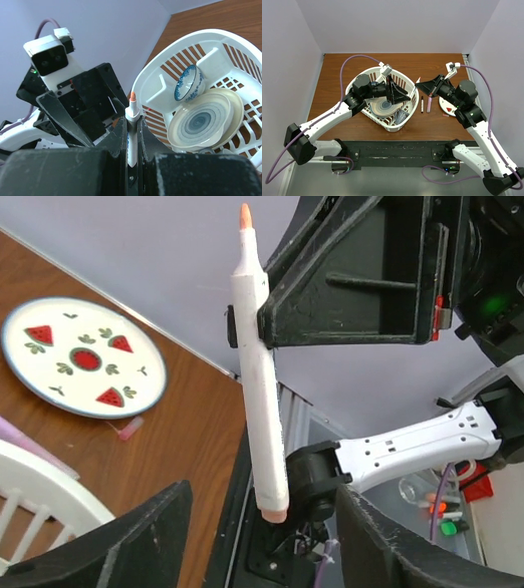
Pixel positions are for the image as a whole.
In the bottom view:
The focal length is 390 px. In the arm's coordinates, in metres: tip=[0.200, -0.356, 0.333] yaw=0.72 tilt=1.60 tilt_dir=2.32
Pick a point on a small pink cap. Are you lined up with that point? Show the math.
Small pink cap: at (129, 428)
Going straight down, the gripper lands at: (262, 491)
Offset right in the image ≈ -0.020 m
Offset up in the image ≈ 0.269 m
Image right, in the arm's axes = (cos(yaw), sin(yaw)) = (cos(0.72), sin(0.72)) = (0.752, 0.659)
Image up, in the arm's axes = (-sin(yaw), cos(yaw)) = (-0.659, 0.752)
Move = offset right · image right + offset up · image up = -0.020 · (0.752, 0.659) + 0.269 · (-0.659, 0.752) = (-0.192, 0.189) m
Goal = tip + move = (0.200, -0.356) + (-0.192, 0.189) = (0.008, -0.167) m
Distance to move = √((-0.192)² + 0.189²) = 0.269 m
Lined up (within 0.02 m)? 0.269 ≥ 0.02, so no
